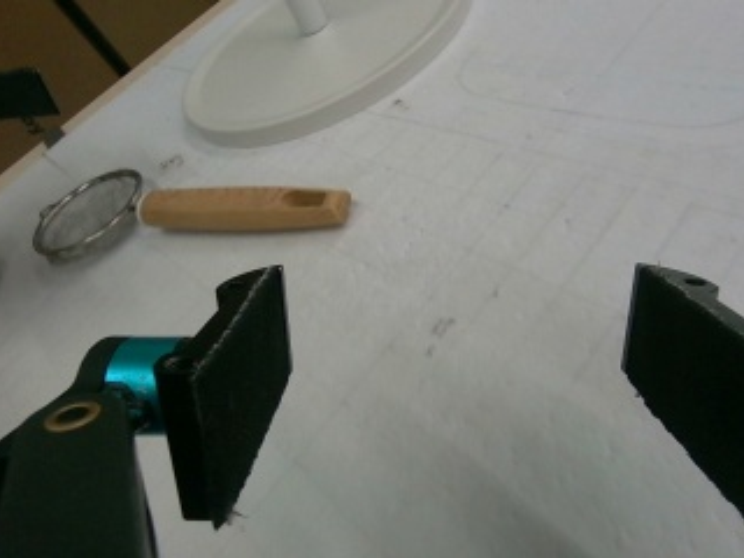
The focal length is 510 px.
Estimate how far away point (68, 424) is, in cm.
6.2
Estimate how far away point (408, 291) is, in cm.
18.6
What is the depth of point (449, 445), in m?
0.146
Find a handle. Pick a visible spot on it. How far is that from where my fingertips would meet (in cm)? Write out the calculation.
Where the fingertips would meet: at (444, 307), depth ≈ 11.2 cm
Handle: at (245, 208), depth ≈ 23.0 cm
Ahead = object depth - fingertip depth = 23.0 - 11.2 = 11.8 cm
Right of the fingertips ≈ -8.1 cm
Down from the fingertips ≈ -3.8 cm
Distance = √(ahead² + right² + down²) = √(11.8² + (-8.1)² + (-3.8)²) = 14.8 cm
